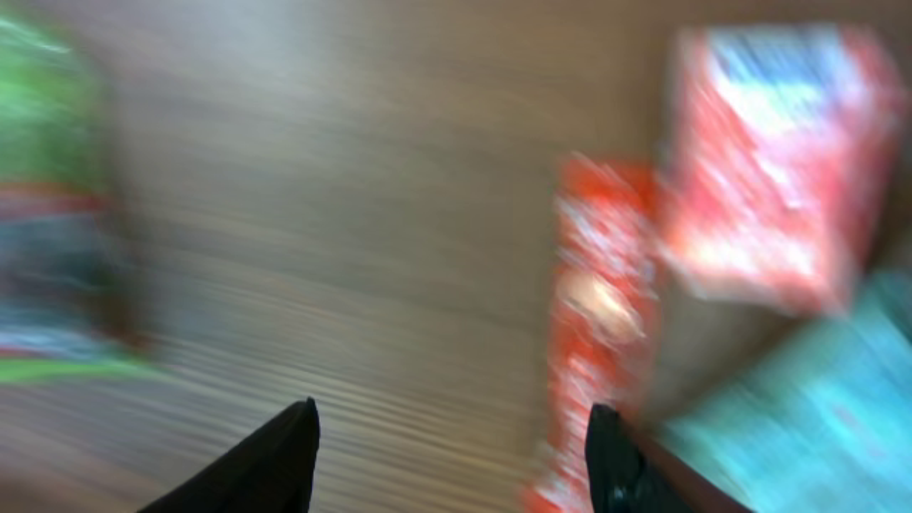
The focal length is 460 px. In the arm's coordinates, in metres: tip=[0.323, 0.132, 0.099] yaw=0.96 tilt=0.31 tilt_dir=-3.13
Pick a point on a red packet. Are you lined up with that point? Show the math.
Red packet: at (603, 305)
Going straight down, the gripper lands at: (499, 291)
Gap right in the picture ≈ 0.043 m
Gap up in the picture ≈ -0.004 m
Picture right, in the arm's axes = (cos(yaw), sin(yaw)) = (cos(0.96), sin(0.96)) = (0.574, 0.819)
Picture up, in the arm's axes = (-sin(yaw), cos(yaw)) = (-0.819, 0.574)
Move = gap right × picture right + gap up × picture up = 0.043 × (0.574, 0.819) + (-0.004) × (-0.819, 0.574) = (0.028, 0.033) m
New position = tip + move = (0.323, 0.132) + (0.028, 0.033) = (0.351, 0.165) m
Distance to move = √(0.028² + 0.033²) = 0.043 m
Lined up (within 0.02 m)? 0.043 ≥ 0.02, so no
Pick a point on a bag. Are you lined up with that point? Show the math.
Bag: at (790, 113)
Going straight down, the gripper lands at: (499, 291)
Gap right in the picture ≈ 0.090 m
Gap up in the picture ≈ 0.069 m
Picture right, in the arm's axes = (cos(yaw), sin(yaw)) = (cos(0.96), sin(0.96)) = (0.574, 0.819)
Picture up, in the arm's axes = (-sin(yaw), cos(yaw)) = (-0.819, 0.574)
Move = gap right × picture right + gap up × picture up = 0.090 × (0.574, 0.819) + 0.069 × (-0.819, 0.574) = (-0.005, 0.113) m
New position = tip + move = (0.323, 0.132) + (-0.005, 0.113) = (0.318, 0.245) m
Distance to move = √((-0.005)² + 0.113²) = 0.113 m
Lined up (within 0.02 m)? 0.113 ≥ 0.02, so no
